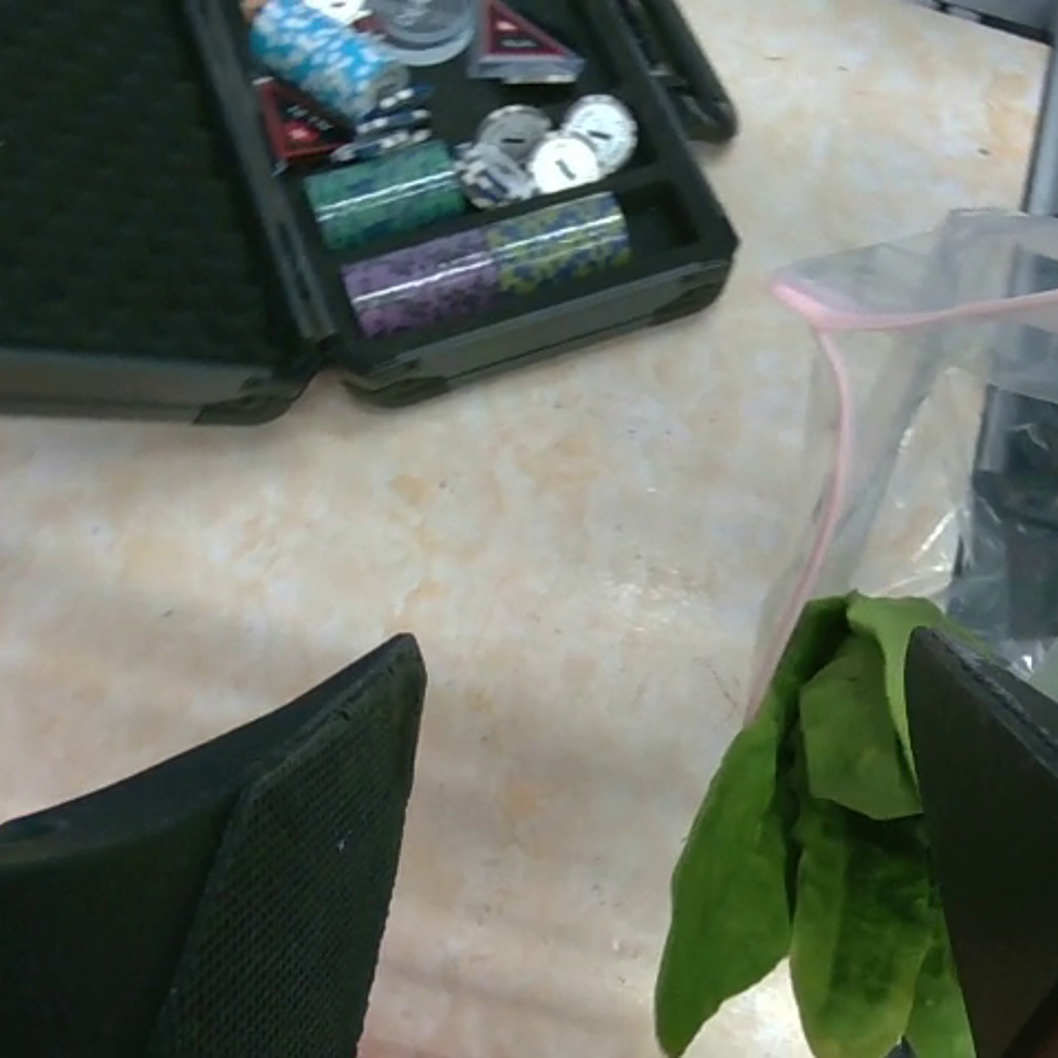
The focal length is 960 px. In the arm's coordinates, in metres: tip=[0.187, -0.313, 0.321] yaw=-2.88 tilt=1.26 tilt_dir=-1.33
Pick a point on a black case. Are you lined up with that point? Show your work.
Black case: at (20, 243)
Going straight down, the gripper lands at: (624, 825)
Error right in the picture ≈ -0.252 m
Error up in the picture ≈ 0.214 m
Picture right, in the arm's axes = (cos(yaw), sin(yaw)) = (cos(-2.88), sin(-2.88)) = (-0.966, -0.259)
Picture up, in the arm's axes = (-sin(yaw), cos(yaw)) = (0.259, -0.966)
Move = error right · picture right + error up · picture up = -0.252 · (-0.966, -0.259) + 0.214 · (0.259, -0.966) = (0.299, -0.141) m
New position = tip + move = (0.187, -0.313) + (0.299, -0.141) = (0.486, -0.454) m
Distance to move = √(0.299² + (-0.141)²) = 0.331 m
Lined up (within 0.02 m)? 0.331 ≥ 0.02, so no
